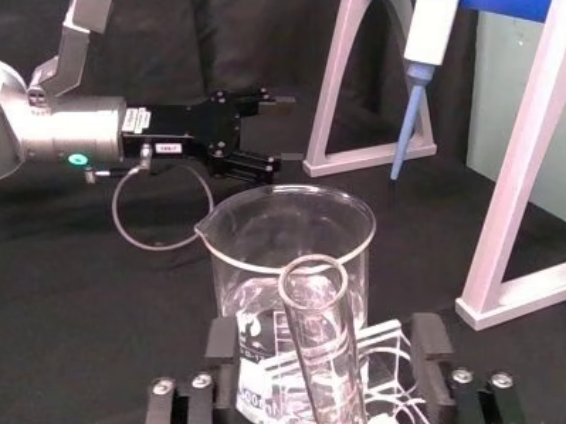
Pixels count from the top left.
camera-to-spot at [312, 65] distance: 94.3 centimeters
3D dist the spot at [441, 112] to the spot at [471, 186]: 43.4 centimeters
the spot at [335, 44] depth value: 58.0 centimeters
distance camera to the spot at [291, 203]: 34.5 centimeters
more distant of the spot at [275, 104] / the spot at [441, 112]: The spot at [441, 112]
